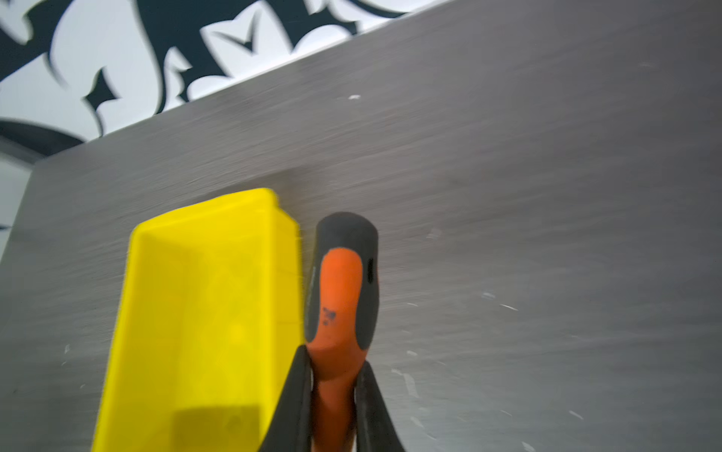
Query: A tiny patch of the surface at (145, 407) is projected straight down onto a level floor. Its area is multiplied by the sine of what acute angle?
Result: 2 deg.
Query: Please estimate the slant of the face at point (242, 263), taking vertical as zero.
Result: 89 deg.
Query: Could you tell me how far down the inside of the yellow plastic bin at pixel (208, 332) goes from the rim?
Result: 70 mm.
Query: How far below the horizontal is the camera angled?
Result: 66 deg.
